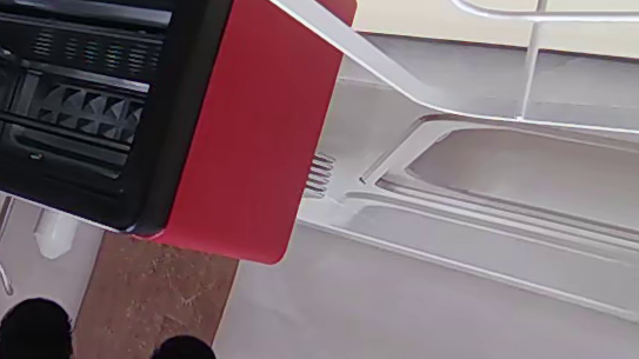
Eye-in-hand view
Input: What's the as-the-crow-flies distance from point (314,277) to the oven seen at (235,77)? Report lengths in cm.
Output: 29.4 centimeters
Input: How much farther away does point (567,277) sit than point (267,138)? Report lengths in cm.
Output: 16.6 centimeters
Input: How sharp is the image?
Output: Somewhat soft and grainy
Input: What's the distance to the oven seen at (235,77) from the camera position? Report lengths in cm.
Output: 26.9 centimeters
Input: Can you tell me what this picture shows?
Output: A tilted view of a red and black toaster oven beside a pale sink, with white rails at the top and two dark rounded tips at the bottom edge.
Input: What's the camera depth reading for point (471,300)? Report lengths in cm.
Output: 49.9 centimeters
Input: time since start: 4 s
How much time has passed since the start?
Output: 4 seconds
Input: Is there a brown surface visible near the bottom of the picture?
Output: Yes, there is a brown patch near the bottom.
